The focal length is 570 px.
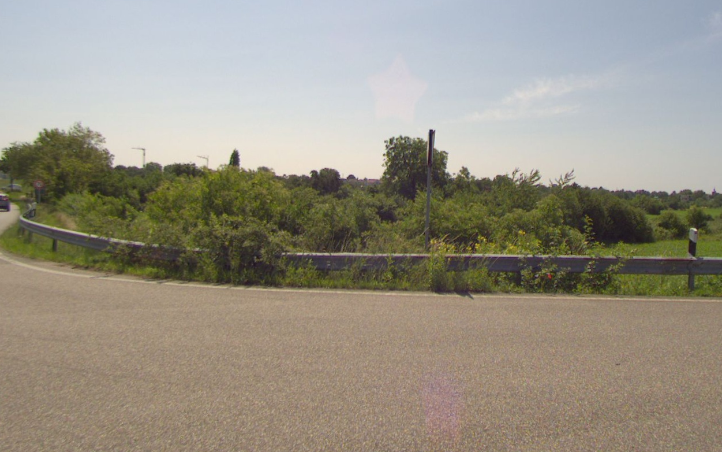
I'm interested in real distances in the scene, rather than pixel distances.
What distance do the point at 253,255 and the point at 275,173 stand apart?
659 centimetres

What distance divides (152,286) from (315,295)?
288cm

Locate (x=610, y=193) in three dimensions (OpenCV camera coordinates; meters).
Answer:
(34.39, -4.25, 78.04)

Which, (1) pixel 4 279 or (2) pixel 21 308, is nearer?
(2) pixel 21 308

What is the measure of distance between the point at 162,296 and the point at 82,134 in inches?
2211

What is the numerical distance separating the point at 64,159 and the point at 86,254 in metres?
45.8

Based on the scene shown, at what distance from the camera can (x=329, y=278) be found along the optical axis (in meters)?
9.87

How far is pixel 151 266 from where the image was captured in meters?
11.5

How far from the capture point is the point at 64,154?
190 feet

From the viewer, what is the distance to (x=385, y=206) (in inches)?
2106

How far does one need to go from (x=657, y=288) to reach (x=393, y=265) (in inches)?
194

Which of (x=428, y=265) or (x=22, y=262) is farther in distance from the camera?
(x=22, y=262)

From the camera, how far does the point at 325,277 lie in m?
10.0

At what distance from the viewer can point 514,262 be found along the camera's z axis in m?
10.1

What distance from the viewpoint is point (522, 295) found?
9011mm

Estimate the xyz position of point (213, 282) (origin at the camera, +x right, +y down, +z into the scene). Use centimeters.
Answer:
(-259, 95, 1020)

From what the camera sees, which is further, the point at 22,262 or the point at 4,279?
the point at 22,262

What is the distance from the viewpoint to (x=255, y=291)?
9217 millimetres

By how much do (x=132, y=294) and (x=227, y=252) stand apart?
6.51 ft

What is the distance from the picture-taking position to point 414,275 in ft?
32.4

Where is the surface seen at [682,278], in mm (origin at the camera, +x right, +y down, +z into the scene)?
(5917, 927, 10440)

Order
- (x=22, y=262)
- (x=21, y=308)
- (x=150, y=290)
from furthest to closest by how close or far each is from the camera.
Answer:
(x=22, y=262), (x=150, y=290), (x=21, y=308)

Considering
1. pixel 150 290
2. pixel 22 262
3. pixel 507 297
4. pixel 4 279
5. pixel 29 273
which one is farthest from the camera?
pixel 22 262
